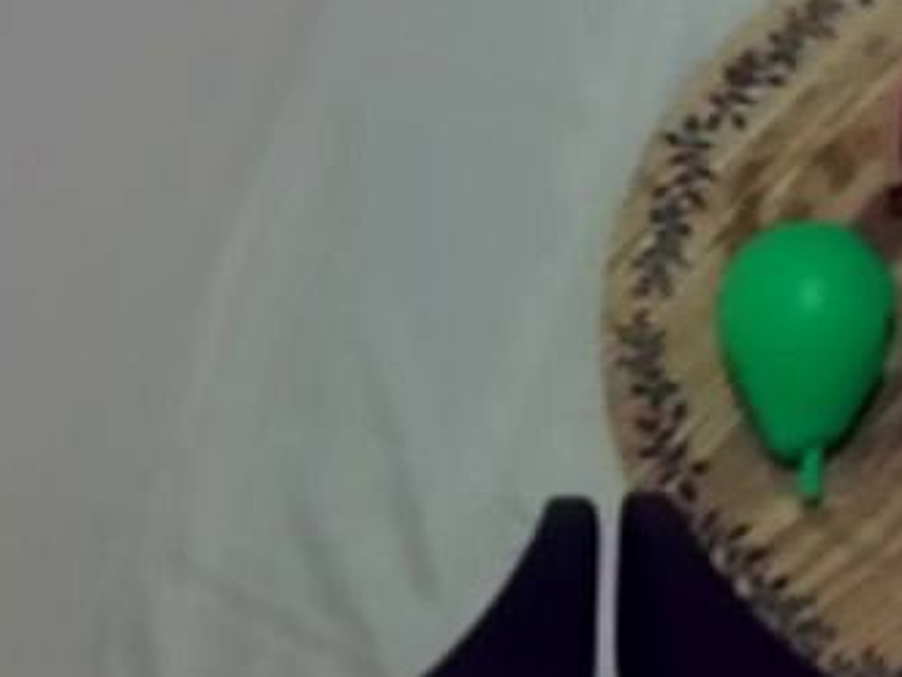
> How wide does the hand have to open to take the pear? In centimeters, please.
6.2 centimetres.
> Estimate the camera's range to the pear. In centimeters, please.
36.1 centimetres.
